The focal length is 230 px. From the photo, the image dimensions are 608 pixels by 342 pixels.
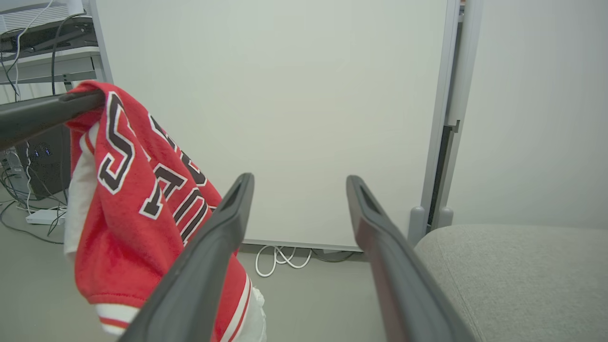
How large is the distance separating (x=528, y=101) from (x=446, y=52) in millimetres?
240

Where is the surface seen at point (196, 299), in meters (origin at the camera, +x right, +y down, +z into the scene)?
(-0.027, 0.034, 0.060)

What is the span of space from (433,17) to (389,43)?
0.362ft

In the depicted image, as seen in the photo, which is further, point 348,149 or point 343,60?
point 348,149

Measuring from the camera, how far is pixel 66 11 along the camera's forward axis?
2.773 feet

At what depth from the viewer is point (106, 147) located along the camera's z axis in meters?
0.145

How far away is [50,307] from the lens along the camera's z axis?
680 mm

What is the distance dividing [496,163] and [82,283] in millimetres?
835

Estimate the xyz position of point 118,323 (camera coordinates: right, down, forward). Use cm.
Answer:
(-11.1, 9.4, 13.7)

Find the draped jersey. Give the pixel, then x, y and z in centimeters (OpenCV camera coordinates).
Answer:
[142,199], at (-10.4, 1.9, 15.1)

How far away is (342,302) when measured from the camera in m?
0.684

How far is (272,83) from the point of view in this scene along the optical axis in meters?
0.646

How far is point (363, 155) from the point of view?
0.677m

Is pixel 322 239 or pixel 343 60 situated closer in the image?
pixel 343 60

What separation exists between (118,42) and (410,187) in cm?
97.9

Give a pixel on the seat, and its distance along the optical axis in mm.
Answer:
[513,270], 305 mm

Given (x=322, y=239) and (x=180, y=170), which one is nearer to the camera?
(x=180, y=170)

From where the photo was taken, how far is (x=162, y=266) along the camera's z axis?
0.494 ft

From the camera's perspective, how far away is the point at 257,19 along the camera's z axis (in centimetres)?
59.4
